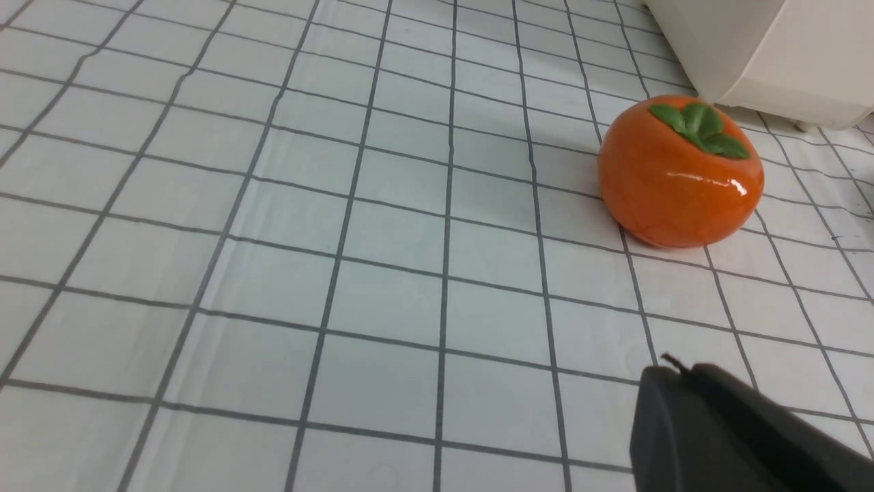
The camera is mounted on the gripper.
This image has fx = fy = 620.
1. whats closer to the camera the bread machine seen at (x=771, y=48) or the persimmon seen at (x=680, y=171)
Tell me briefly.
the persimmon
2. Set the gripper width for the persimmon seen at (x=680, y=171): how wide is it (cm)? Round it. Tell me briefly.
Best guess: 8 cm.
